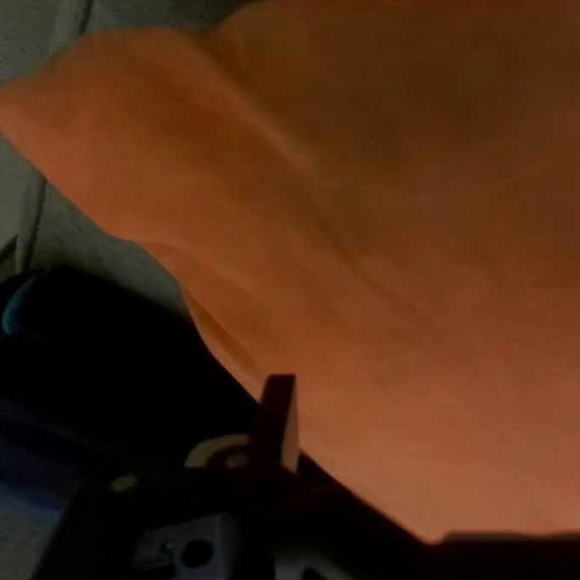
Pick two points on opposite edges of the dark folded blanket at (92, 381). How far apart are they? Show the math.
True span ≈ 17.0 cm
Edge pixels: (41, 516), (128, 288)
Apparent span = √((128 − 41)² + (516 − 288)²) = 244 px
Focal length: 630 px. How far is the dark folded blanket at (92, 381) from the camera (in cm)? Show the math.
Distance from the camera = focal length × true span / apparent span = 630 × 17.0 / 244 = 43.9 cm
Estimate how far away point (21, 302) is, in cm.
43.7
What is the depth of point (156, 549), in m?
0.105
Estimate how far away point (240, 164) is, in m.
0.186
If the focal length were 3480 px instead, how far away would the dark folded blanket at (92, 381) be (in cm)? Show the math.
Distance from the camera = focal length × true span / apparent span = 3480 × 17.0 / 244 = 242.5 cm
